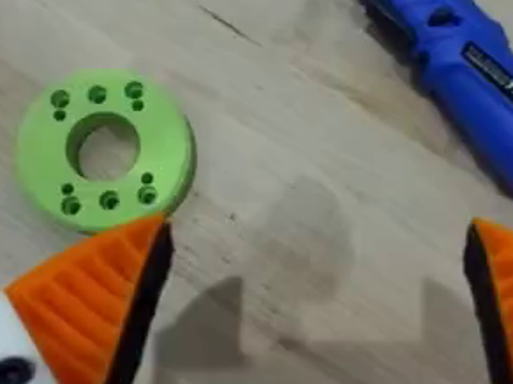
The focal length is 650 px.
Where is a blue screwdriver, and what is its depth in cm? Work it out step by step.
Location: (457, 48)
Edges: (428, 97), (506, 39)
Size in pixels = √((506 - 428)² + (97 - 39)²) = 97 px
Real size ≈ 5.0 cm
Distance from the camera = focal length · real size / size in pixels = 650 · 5.0 / 97 = 33.5 cm
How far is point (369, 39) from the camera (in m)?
0.378
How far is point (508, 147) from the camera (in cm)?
33.4
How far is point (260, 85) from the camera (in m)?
0.367
